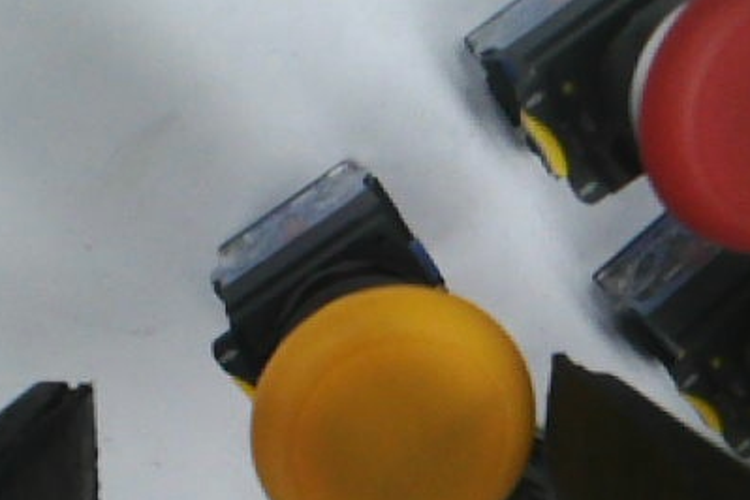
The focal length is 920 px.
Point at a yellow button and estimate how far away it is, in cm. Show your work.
Pixel: (395, 403)
Edges: (252, 422), (532, 422)
Size in the image = 532 - 252 = 280 px
Physical size ≈ 3.8 cm
Depth = focal length × physical size / size in the image = 920 × 3.8 / 280 = 12.5 cm
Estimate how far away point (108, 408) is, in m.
0.195
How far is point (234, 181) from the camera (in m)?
0.186
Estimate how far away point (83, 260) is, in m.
0.186
